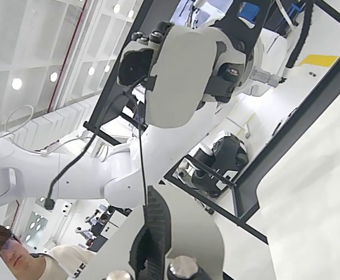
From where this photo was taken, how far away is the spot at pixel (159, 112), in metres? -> Around 0.193 m
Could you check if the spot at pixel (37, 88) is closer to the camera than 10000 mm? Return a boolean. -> True
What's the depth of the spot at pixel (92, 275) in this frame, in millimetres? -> Around 81 mm
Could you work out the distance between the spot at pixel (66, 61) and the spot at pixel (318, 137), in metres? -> Around 4.862 m
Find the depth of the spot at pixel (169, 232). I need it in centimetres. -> Around 8.5 cm
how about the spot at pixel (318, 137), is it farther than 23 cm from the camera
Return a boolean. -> True
